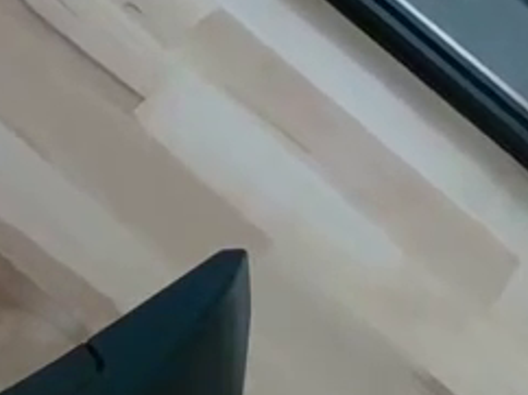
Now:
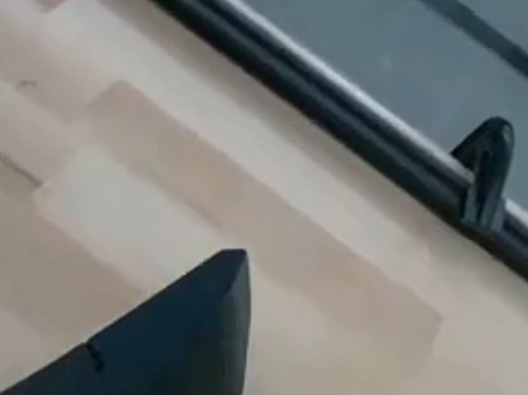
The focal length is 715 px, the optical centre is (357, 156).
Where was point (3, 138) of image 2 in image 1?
[110, 54]
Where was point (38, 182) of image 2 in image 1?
[141, 98]
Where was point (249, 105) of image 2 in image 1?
[340, 41]
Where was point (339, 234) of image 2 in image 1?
[420, 170]
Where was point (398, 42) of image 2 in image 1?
[462, 13]
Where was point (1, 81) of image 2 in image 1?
[109, 1]
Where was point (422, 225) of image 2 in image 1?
[501, 169]
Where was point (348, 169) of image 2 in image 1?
[431, 109]
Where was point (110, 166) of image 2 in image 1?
[207, 88]
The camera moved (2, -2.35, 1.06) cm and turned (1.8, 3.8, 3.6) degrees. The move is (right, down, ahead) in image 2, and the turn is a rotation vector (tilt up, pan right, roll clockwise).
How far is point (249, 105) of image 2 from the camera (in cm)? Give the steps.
In image 1: (340, 41)
Lens distortion: small
Without the rotation = (340, 41) rotated by (-1.8, -3.8, -3.6) degrees = (286, 66)
Disparity in y = 66 - 105 = -39 px
Pixels from centre = 66 - 156 = -90 px
Depth = (focal length · move down - pixels from centre · move ahead) / disparity = (715 · (-2.35) - (-90) · 1.06) / (-39) = (-1680.25 - (-95.4)) / (-39) = -1584.85 / (-39) = 40.6 cm
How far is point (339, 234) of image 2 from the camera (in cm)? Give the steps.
In image 1: (420, 170)
Lens distortion: small
Without the rotation = (420, 170) rotated by (-1.8, -3.8, -3.6) degrees = (374, 190)
Disparity in y = 190 - 234 = -44 px
Pixels from centre = 190 - 156 = 34 px
Depth = (focal length · move down - pixels from centre · move ahead) / disparity = (715 · (-2.35) - 34 · 1.06) / (-44) = (-1680.25 - 36.04) / (-44) = -1716.29 / (-44) = 39.0 cm
